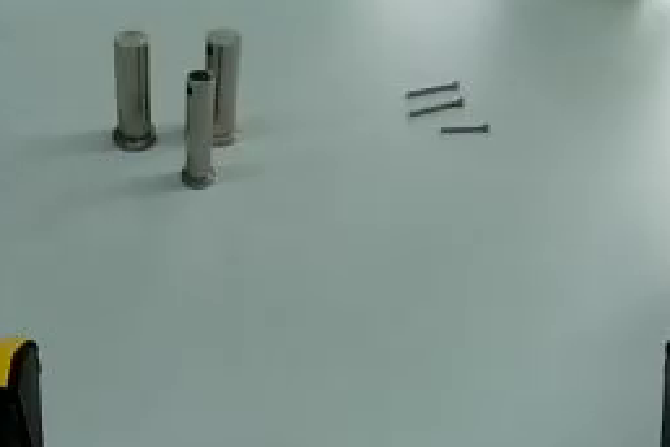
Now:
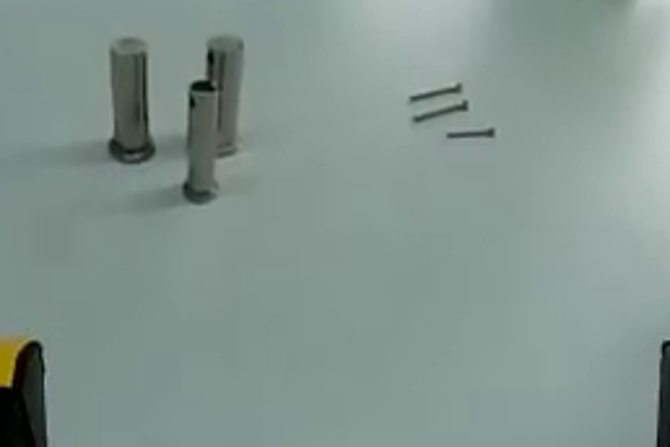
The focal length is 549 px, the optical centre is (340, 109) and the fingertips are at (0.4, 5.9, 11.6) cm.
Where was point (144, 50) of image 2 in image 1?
[145, 42]
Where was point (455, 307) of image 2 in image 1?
[448, 298]
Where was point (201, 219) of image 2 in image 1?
[199, 207]
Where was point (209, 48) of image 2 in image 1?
[207, 41]
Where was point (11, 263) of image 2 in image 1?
[12, 246]
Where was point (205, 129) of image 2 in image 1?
[201, 117]
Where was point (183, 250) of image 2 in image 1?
[181, 239]
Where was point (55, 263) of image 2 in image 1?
[55, 247]
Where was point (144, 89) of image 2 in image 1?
[146, 80]
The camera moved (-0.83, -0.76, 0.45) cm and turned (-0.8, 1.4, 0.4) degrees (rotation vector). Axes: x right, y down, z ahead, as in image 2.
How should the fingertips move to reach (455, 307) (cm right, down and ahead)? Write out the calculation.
Match in image 1: (448, 298)
Lens distortion: too large to triangulate
Depth ≈ 24.2 cm
Right of the camera ≈ 5.4 cm
Down from the camera ≈ 9.3 cm
From the fingertips = (right, down, depth) - fingertips = (5.4, 9.3, 24.2) - (0.4, 5.9, 11.6) = (5.0, 3.4, 12.6) cm
Between the fingers? no
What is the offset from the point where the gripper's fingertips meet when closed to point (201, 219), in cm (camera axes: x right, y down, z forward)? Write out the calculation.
Match in image 1: (199, 207)
Lens distortion: small
With the camera's turn undone = (199, 207) rotated by (0.8, -1.4, -0.4) degrees = (186, 201)
Shift in y = 201 - 219 = -18 px
Pixels from centre = 201 - 109 = 92 px
Depth = (focal length × move down - pixels from centre × move ahead) / shift = (549 × (-0.76) - 92 × 0.45) / (-18) = (-417.24 - 41.4) / (-18) = -458.64 / (-18) = 25.5 cm
Right of the camera ≈ -6.7 cm
Down from the camera ≈ 5.3 cm
From the fingertips = (right, down, depth) - fingertips = (-6.7, 5.3, 25.5) - (0.4, 5.9, 11.6) = (-7.1, -0.6, 13.9) cm
Between the fingers? no
